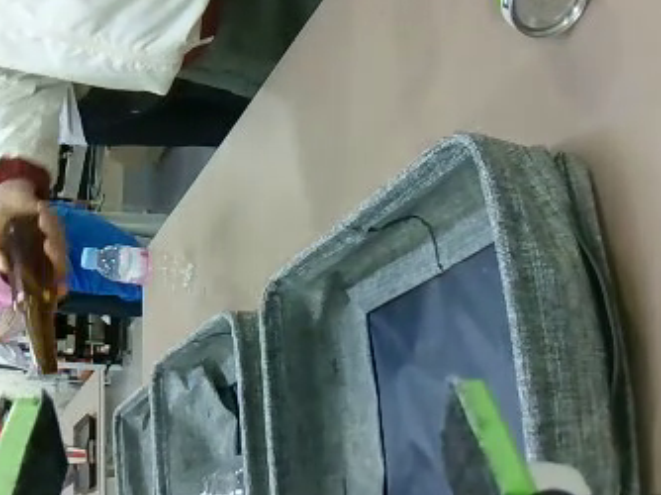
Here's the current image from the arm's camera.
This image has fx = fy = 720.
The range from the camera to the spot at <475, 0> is 50.1 cm.
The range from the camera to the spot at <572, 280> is 34.6 cm.
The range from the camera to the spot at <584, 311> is 34.3 cm.
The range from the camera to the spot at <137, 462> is 108.9 cm.
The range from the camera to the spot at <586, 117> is 40.3 cm.
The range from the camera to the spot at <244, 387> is 59.5 cm.
